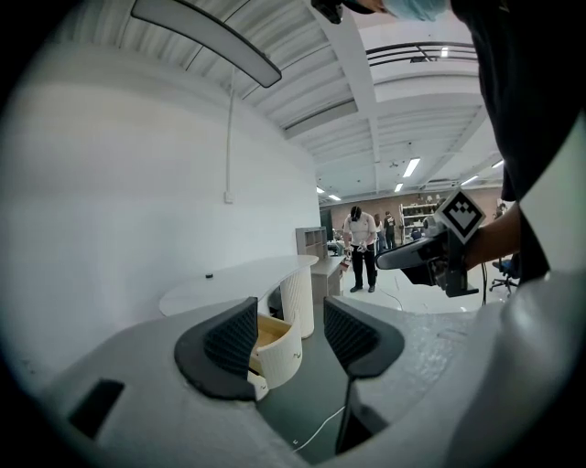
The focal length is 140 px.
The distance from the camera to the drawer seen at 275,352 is 0.35 m.
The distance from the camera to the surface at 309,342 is 1.00 m.
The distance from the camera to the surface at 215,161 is 0.99 m.
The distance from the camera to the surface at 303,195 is 2.21 m.
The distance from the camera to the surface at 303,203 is 2.19 m.
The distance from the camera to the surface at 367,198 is 5.19 m.
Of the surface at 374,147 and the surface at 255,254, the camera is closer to the surface at 255,254.
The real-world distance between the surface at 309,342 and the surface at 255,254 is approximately 0.93 m.
